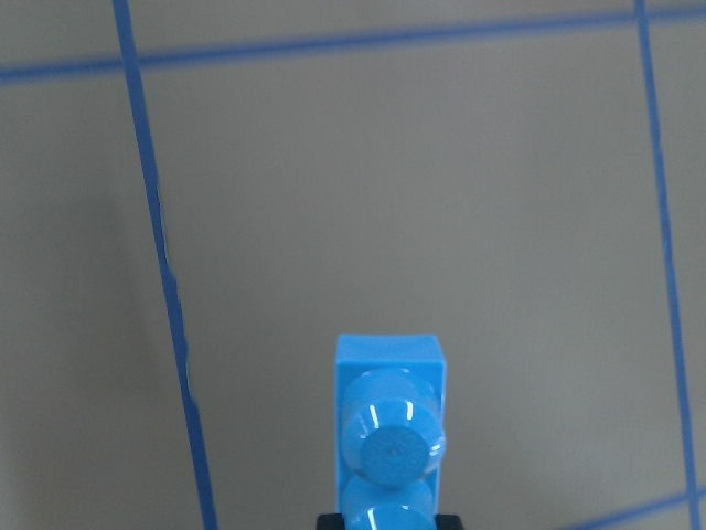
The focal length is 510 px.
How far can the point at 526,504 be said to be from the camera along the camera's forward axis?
16.40 inches

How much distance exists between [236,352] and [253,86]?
7.47 inches

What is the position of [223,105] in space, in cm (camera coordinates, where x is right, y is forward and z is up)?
(-9.1, 36.1, 11.4)

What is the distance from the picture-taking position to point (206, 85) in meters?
0.36

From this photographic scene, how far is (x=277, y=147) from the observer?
369mm

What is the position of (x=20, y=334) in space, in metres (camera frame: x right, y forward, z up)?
(-0.222, 0.341, -0.044)

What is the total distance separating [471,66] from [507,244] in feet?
0.46

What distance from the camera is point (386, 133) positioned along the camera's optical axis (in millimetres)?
384

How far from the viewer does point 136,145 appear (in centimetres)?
35.1

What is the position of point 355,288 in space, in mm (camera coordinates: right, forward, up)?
(2, 383, -15)

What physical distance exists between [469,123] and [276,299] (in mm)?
199

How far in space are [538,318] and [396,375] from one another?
1.003 ft

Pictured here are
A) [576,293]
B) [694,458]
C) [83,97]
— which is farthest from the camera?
[694,458]

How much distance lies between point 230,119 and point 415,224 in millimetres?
155

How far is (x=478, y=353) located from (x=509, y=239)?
0.09 m

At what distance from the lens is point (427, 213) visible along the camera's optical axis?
39.2 centimetres

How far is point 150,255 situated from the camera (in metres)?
0.35

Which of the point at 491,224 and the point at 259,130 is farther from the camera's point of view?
the point at 491,224

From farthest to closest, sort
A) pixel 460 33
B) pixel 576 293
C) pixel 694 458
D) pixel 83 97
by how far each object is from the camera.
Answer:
pixel 694 458 → pixel 576 293 → pixel 460 33 → pixel 83 97

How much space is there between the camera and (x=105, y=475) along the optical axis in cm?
35.4

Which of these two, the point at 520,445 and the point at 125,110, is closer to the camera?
the point at 125,110

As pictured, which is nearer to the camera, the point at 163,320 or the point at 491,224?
the point at 163,320

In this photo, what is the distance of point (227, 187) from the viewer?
36.3 centimetres
